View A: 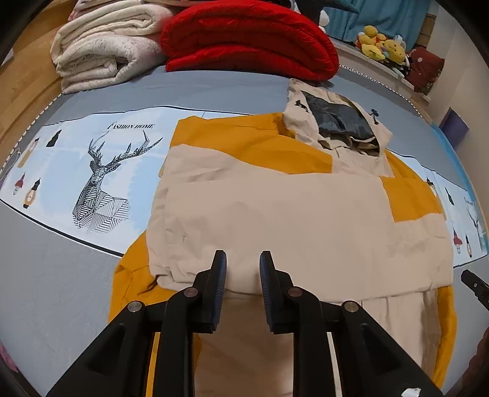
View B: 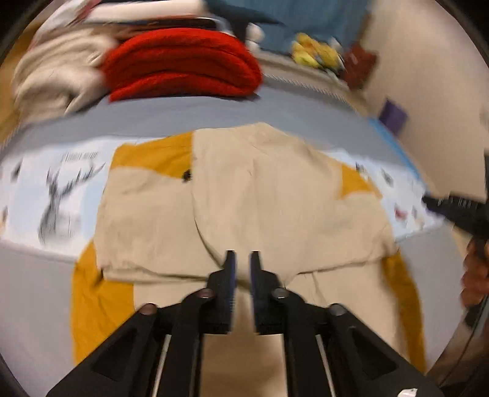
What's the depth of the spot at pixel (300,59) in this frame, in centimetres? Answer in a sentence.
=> Along the camera's viewing axis, the spot at pixel (300,59) is 86.2 centimetres out.
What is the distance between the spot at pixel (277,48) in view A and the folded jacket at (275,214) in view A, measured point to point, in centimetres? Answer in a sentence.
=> The vector from the spot at pixel (277,48) in view A to the folded jacket at (275,214) in view A has a length of 51.1 centimetres.
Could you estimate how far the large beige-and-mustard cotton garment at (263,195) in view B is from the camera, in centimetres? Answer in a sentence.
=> Along the camera's viewing axis, the large beige-and-mustard cotton garment at (263,195) in view B is 30.9 centimetres out.
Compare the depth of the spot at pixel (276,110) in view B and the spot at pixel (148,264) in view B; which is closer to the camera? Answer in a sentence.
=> When the spot at pixel (276,110) in view B and the spot at pixel (148,264) in view B are compared by distance to the camera, the closer is the spot at pixel (148,264) in view B.
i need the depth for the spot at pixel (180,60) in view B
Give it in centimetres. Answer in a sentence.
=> The spot at pixel (180,60) in view B has a depth from the camera of 43.4 centimetres.
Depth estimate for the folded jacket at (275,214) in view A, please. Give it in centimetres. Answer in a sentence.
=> Looking through the camera, the folded jacket at (275,214) in view A is about 21.4 centimetres away.
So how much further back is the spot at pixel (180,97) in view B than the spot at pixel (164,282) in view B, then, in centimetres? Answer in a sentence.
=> Taking the spot at pixel (164,282) in view B as the reference, the spot at pixel (180,97) in view B is farther away by 34.0 centimetres.
